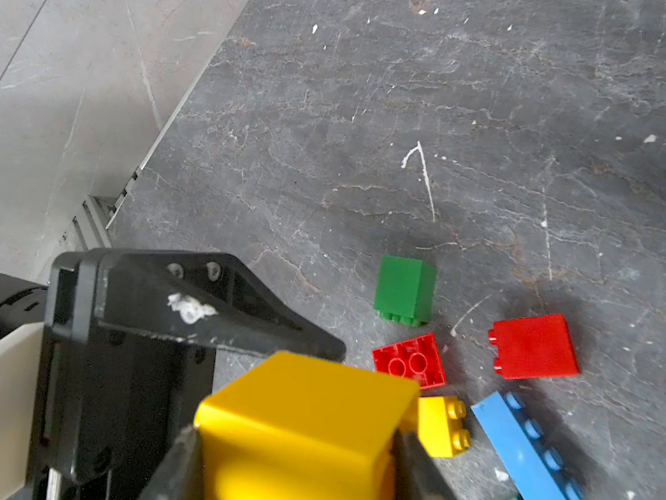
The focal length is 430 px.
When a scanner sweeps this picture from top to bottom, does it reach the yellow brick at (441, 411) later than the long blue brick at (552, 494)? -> no
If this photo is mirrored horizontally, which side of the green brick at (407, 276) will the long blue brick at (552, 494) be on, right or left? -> left
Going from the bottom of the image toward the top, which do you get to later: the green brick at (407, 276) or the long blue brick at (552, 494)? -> the green brick
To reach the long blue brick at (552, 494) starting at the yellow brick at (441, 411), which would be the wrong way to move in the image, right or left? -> left
